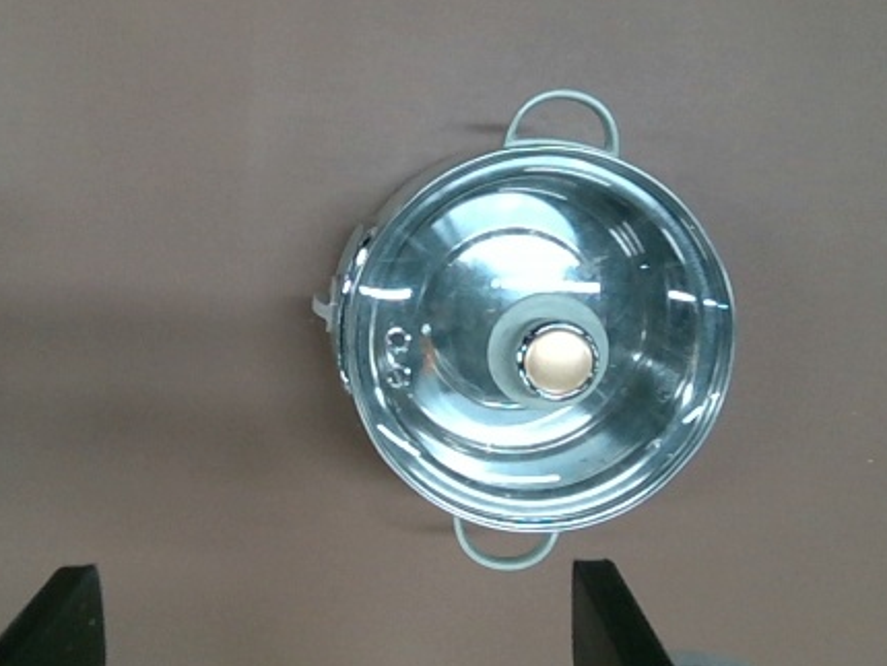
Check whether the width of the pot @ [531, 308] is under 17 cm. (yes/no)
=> no
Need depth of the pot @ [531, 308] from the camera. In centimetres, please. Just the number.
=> 46.5
